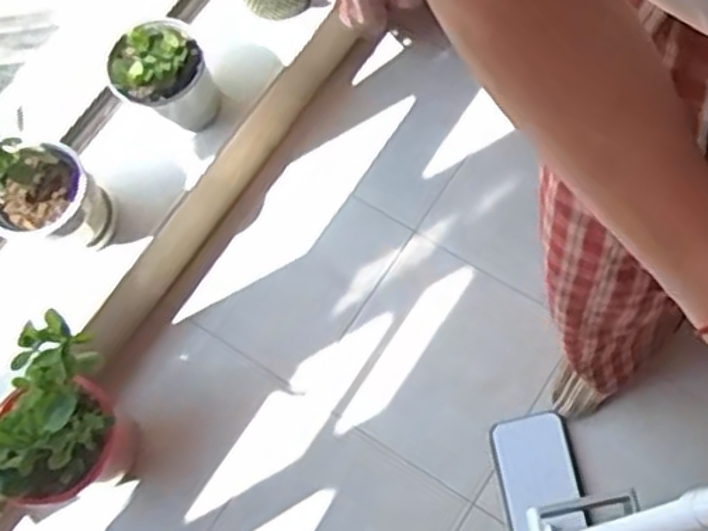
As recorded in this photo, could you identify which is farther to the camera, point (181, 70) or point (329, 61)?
point (329, 61)

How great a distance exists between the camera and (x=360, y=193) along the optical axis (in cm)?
137.8

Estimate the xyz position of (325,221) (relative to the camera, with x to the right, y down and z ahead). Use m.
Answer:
(-0.041, -0.070, 1.372)

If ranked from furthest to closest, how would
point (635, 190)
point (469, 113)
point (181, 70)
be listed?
point (469, 113)
point (181, 70)
point (635, 190)

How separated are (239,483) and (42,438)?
0.27m

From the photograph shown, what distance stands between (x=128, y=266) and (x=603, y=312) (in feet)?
2.36

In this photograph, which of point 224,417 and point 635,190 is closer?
point 635,190

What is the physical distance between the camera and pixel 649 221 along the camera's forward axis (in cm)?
34.4

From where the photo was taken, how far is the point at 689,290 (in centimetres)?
34.8

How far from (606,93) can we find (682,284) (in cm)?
8.8

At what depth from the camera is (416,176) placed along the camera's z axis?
53.98 inches

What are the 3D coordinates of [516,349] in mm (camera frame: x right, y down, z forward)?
(239, 123, 1240)

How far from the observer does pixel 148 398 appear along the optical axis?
1.32 metres

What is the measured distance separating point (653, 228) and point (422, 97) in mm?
1095

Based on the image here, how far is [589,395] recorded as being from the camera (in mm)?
1185

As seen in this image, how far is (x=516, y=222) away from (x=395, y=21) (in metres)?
0.39

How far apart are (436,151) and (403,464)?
0.50 metres

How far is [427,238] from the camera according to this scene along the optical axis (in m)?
1.33

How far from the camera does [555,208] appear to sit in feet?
2.24

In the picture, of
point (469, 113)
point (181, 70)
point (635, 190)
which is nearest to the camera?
point (635, 190)

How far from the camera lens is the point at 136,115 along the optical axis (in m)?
1.35

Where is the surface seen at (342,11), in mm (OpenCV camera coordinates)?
(-15, -385, 1313)
